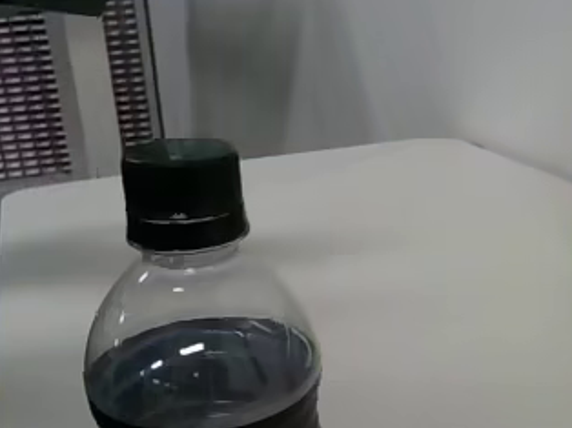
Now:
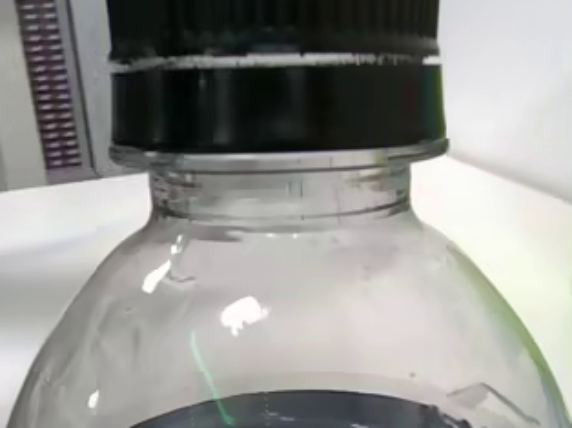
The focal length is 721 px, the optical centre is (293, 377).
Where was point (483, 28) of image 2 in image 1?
[521, 32]
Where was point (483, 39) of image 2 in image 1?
[520, 42]
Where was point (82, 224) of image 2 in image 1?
hidden
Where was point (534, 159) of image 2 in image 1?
[564, 151]
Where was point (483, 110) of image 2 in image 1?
[520, 107]
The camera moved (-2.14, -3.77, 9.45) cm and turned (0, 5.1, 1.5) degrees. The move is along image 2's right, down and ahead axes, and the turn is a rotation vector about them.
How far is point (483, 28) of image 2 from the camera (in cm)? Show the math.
In image 1: (521, 32)
Lens distortion: small
Corrected for the turn = (521, 32) rotated by (0, -5.1, -1.5) degrees = (443, 35)
Disparity in x = 443 - 483 = -40 px
Pixels from centre = 443 - 293 = 150 px
Depth = (focal length * move right - pixels from centre * move ahead) / disparity = (721 * (-2.14) - 150 * 9.45) / (-40) = (-1542.94 - 1417.5) / (-40) = -2960.44 / (-40) = 74.0 cm
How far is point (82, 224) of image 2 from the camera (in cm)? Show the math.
In image 1: hidden, so can't triangulate
Depth by eye: about 65.7 cm
